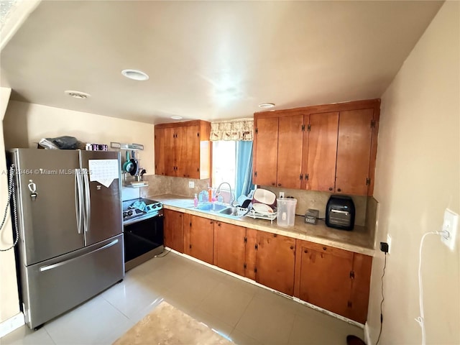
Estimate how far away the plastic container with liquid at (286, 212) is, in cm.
215.8
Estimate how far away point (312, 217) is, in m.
2.195
